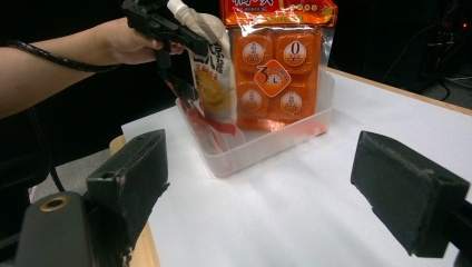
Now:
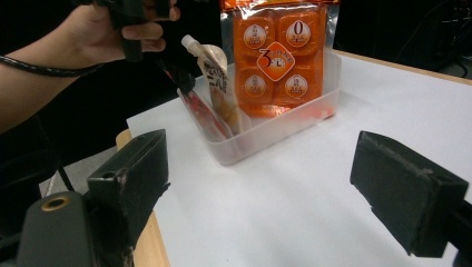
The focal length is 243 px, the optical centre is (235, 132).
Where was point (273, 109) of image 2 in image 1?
[267, 123]
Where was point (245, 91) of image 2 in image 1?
[241, 105]
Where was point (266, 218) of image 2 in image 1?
[259, 231]
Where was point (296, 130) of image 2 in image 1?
[290, 145]
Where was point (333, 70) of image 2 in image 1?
[326, 89]
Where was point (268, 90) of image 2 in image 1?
[264, 105]
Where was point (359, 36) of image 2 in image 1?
[350, 53]
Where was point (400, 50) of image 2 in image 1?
[388, 69]
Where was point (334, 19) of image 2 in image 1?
[329, 42]
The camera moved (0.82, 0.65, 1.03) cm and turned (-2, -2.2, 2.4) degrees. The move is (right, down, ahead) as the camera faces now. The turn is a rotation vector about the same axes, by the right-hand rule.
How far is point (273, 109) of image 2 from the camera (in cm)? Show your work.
In image 1: (267, 123)
Lens distortion: small
Without the rotation = (267, 123) rotated by (2, 2.2, -2.4) degrees = (276, 113)
Parallax in y = 113 - 109 = 4 px, too small to triangulate
Depth by eye ~ 42.3 cm
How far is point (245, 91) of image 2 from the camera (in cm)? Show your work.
In image 1: (241, 105)
Lens distortion: small
Without the rotation = (241, 105) rotated by (2, 2.2, -2.4) degrees = (249, 96)
Parallax in y = 96 - 91 = 5 px, too small to triangulate
Depth by eye ~ 42.0 cm
